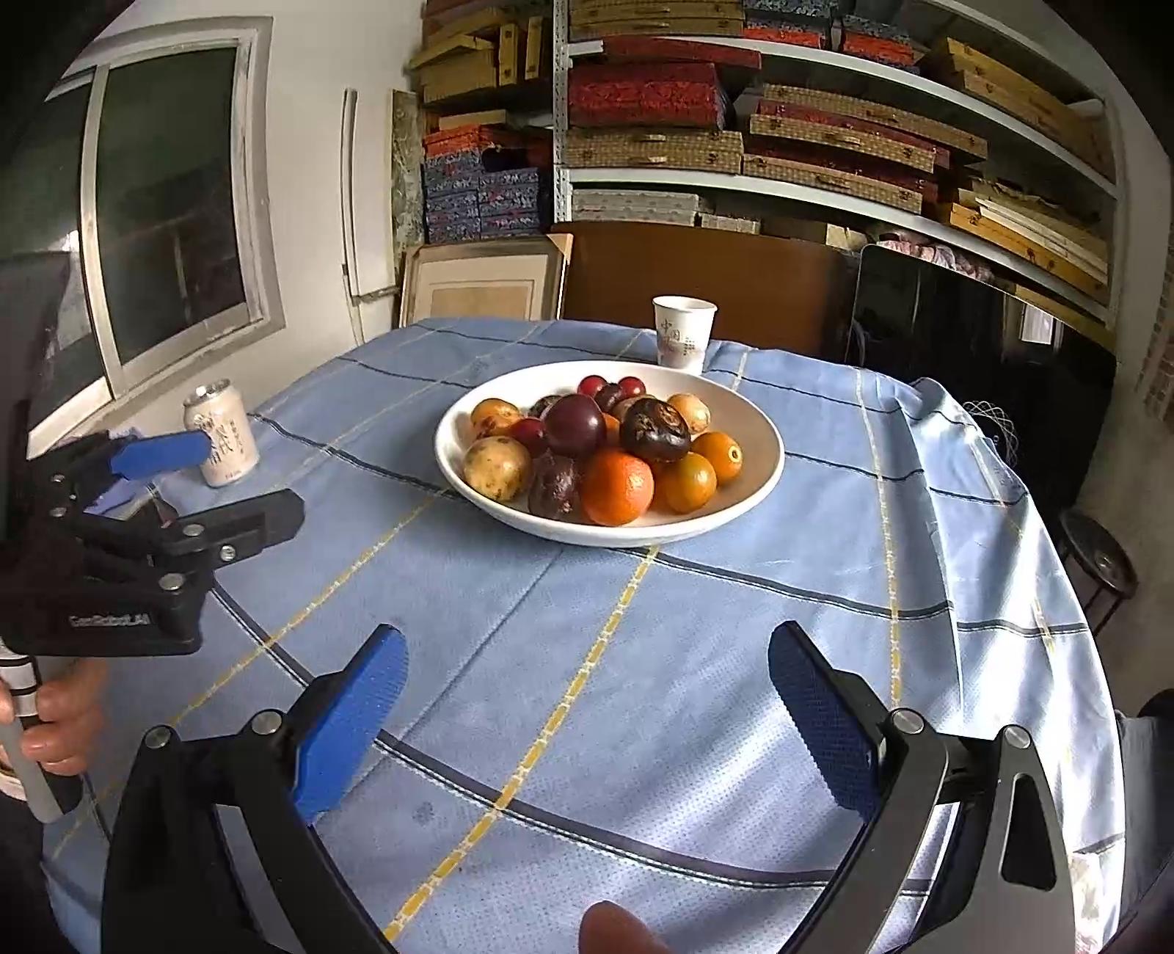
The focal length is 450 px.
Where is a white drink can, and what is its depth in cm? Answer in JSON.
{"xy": [213, 409], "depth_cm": 28.8}
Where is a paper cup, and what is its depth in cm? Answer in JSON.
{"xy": [682, 319], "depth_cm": 45.8}
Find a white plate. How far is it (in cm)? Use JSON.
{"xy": [735, 415], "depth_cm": 36.4}
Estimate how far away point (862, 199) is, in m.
0.86
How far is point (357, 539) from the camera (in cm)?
27.5
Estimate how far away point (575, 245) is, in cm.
124.9
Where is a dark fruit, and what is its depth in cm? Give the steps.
Position in the image: (654, 432)
Edges: (624, 416), (689, 448)
Apparent size = sqrt((689 - 624)**2 + (448 - 416)**2) = 72 px
Actual size ~ 4.1 cm
Distance = focal length * actual size / apparent size = 450 * 4.1 / 72 = 25.6 cm
